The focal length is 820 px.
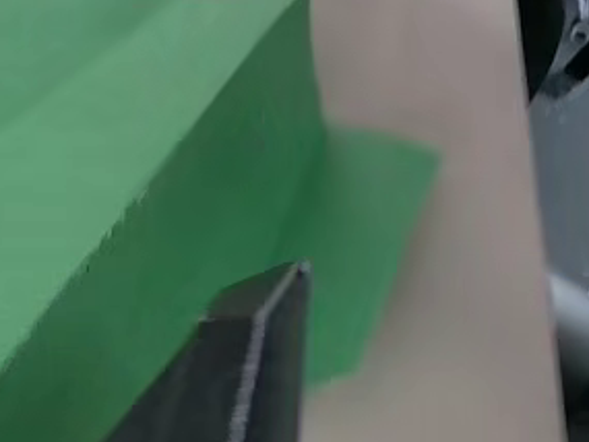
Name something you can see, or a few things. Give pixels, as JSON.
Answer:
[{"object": "wedge", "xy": [87, 219]}]

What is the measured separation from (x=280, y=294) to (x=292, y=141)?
0.380 feet

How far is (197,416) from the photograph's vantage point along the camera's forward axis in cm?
6.6

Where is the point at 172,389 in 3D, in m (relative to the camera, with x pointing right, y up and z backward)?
(-0.010, -0.014, -0.070)

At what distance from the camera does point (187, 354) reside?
74mm

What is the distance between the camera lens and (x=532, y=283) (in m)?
0.217

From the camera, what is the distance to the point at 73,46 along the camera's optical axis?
19.9cm

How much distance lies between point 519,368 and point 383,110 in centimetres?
8.5

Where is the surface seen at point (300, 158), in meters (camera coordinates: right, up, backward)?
(0.002, 0.015, -0.202)

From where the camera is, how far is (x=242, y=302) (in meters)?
0.082

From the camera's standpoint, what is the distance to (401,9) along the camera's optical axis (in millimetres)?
277

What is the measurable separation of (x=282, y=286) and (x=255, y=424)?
0.069 feet

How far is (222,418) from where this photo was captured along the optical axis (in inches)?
2.59

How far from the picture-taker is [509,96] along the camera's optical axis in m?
0.270
